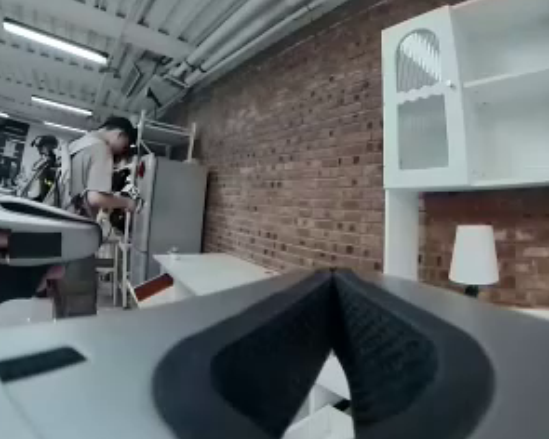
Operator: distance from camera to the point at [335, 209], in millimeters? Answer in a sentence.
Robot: Relative to the camera, the point at [335, 209] sits at a depth of 1553 millimeters.
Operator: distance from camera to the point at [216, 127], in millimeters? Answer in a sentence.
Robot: Relative to the camera, the point at [216, 127] sits at a depth of 2846 millimeters.
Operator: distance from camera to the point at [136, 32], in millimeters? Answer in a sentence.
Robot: Relative to the camera, the point at [136, 32] sits at a depth of 2528 millimeters.
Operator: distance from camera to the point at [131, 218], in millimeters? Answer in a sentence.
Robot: Relative to the camera, the point at [131, 218] sits at a depth of 2860 millimeters.
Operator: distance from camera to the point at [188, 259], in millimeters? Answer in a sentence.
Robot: Relative to the camera, the point at [188, 259] sits at a depth of 2217 millimeters.
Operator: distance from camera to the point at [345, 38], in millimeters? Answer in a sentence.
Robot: Relative to the camera, the point at [345, 38] sits at a depth of 1478 millimeters.
